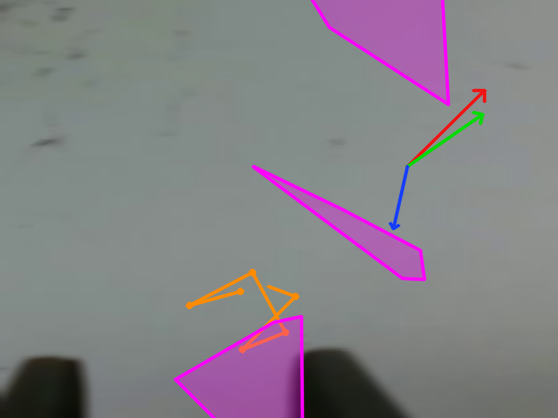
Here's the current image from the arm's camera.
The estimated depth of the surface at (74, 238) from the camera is 0.28 m.
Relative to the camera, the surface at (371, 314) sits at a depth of 0.26 m.
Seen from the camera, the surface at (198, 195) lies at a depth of 0.29 m.
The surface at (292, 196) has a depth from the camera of 0.29 m.
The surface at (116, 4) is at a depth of 0.34 m.
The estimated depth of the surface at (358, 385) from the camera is 0.11 m.
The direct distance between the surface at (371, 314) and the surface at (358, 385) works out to 0.15 m.
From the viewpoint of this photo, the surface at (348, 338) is 0.26 m away.
